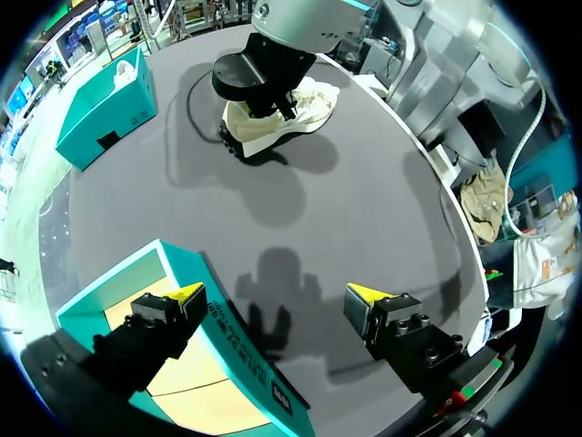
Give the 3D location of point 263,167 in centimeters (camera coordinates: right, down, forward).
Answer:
(-4.2, -9.8, 35.9)

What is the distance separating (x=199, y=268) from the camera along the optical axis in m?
0.257

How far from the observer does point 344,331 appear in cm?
28.7

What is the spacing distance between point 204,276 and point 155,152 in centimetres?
30.6

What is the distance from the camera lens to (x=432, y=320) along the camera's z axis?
301 mm

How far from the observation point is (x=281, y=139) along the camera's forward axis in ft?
1.258

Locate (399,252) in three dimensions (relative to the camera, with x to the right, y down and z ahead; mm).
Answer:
(234, 71, 339)

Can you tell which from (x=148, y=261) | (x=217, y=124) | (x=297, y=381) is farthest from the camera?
(x=217, y=124)

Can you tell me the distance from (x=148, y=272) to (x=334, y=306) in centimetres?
29.8

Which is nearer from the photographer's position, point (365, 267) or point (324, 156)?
point (365, 267)

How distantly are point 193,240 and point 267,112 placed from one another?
251 mm

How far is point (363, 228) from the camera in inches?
13.57

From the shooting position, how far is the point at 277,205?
0.341 m

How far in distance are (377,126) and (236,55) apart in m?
0.416

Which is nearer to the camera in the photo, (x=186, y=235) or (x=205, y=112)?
(x=186, y=235)

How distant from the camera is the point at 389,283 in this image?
0.319m

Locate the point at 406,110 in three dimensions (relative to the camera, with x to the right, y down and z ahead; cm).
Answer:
(52.5, -46.6, 61.6)

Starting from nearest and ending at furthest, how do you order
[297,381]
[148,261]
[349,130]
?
[148,261], [297,381], [349,130]

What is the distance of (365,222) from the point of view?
1.146ft

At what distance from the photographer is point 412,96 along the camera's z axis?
53.6cm

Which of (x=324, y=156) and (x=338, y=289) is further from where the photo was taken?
(x=324, y=156)

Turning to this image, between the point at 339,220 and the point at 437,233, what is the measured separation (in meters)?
0.281

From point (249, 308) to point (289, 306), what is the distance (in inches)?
2.58
